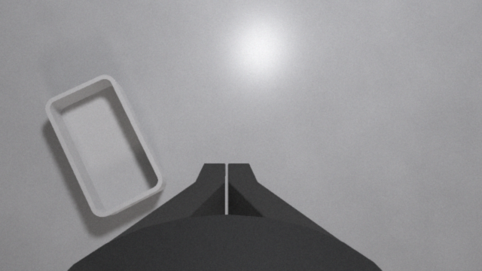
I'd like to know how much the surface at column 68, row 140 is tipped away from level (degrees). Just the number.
89

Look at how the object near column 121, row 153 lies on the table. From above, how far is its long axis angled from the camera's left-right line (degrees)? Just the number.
63

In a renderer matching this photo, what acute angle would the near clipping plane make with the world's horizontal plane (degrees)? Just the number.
9

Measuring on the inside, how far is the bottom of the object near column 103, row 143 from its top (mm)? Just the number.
18

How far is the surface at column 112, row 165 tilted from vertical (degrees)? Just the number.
90

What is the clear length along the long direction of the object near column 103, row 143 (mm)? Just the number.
84

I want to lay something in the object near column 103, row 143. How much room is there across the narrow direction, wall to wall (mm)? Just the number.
45

